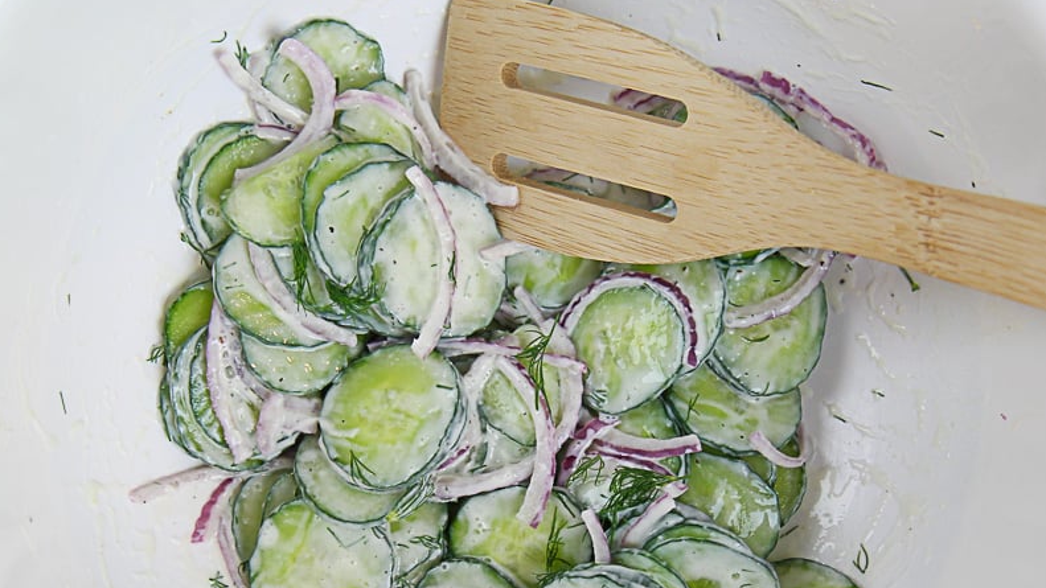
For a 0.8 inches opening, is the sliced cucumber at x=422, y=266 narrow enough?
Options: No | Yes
No
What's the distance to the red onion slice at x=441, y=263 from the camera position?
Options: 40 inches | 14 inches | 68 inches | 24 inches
14 inches
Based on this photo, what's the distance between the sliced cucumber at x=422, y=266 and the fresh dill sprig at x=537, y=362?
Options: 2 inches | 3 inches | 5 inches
2 inches
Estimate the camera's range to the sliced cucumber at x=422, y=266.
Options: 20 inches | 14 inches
14 inches
